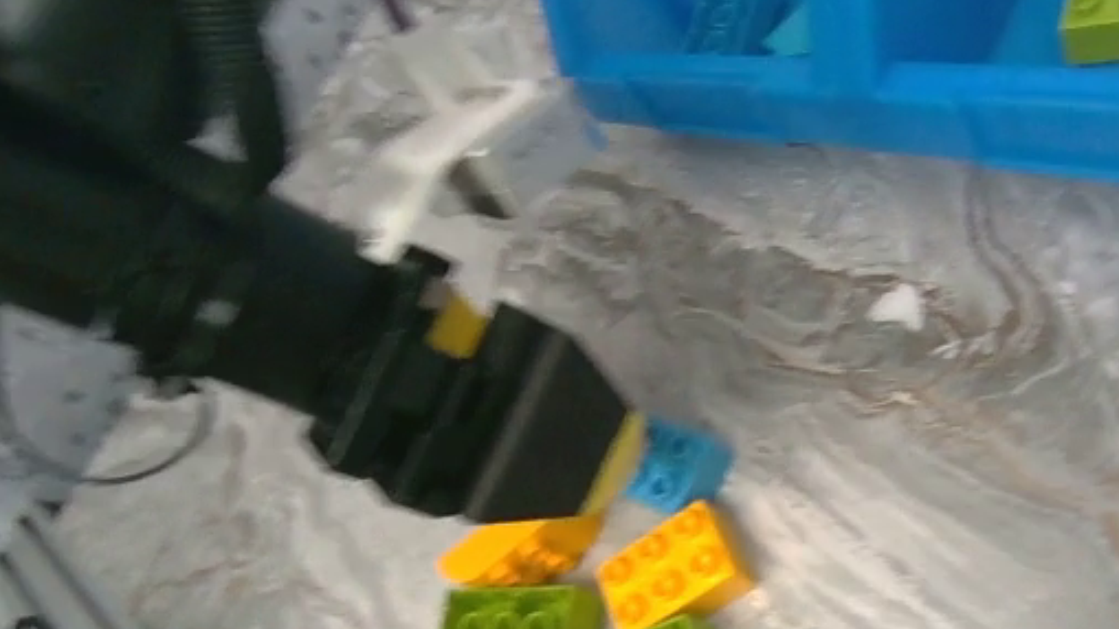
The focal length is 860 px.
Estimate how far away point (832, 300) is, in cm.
33.1
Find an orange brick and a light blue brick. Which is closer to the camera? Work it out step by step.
Orange brick: at (673, 566), depth ≈ 29.9 cm
Light blue brick: at (735, 3), depth ≈ 39.2 cm
Depths: 29.9 < 39.2
Closer: orange brick
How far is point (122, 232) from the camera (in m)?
0.200
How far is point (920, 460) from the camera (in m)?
0.288
